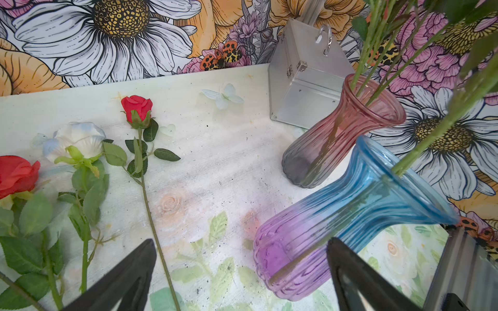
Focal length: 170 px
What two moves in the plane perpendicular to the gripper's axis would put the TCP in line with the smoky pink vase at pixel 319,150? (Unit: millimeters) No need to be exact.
right: 146 mm / down: 64 mm

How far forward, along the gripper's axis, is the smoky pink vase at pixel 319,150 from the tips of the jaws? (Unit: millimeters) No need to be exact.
239 mm

